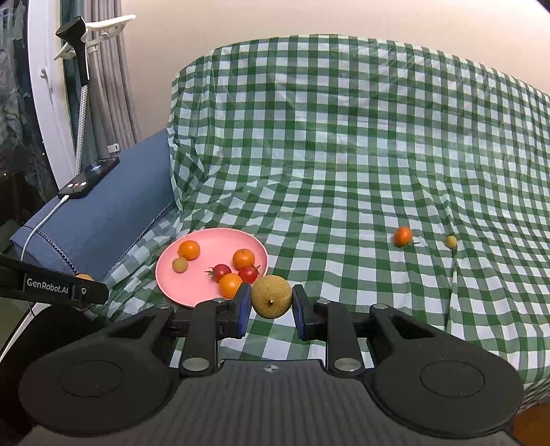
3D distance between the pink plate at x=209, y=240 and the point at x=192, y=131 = 37.2 centimeters.
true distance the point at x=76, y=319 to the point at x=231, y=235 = 33.1 centimeters.
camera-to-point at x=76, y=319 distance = 30.3 centimeters.
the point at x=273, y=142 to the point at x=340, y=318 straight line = 69.5 centimeters.
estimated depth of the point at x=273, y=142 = 71.9 centimeters.
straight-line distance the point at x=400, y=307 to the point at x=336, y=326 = 34.1 centimeters.
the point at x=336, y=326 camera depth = 7.9 centimeters.
